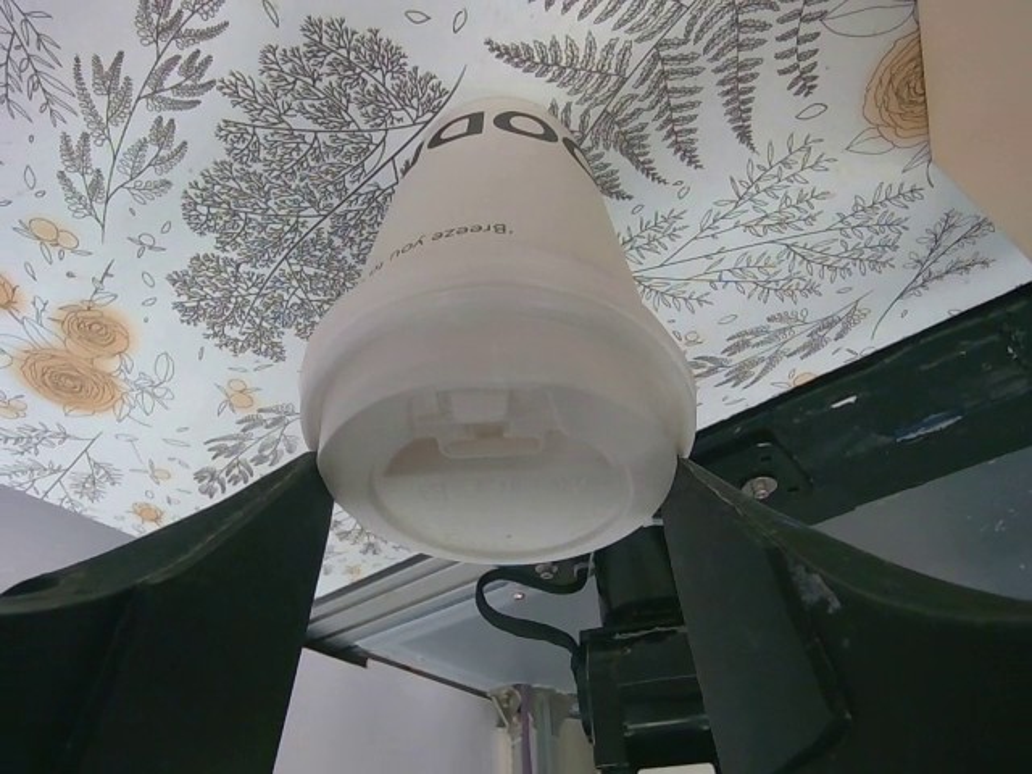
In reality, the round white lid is 8.2 centimetres wide.
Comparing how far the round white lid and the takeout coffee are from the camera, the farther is the round white lid.
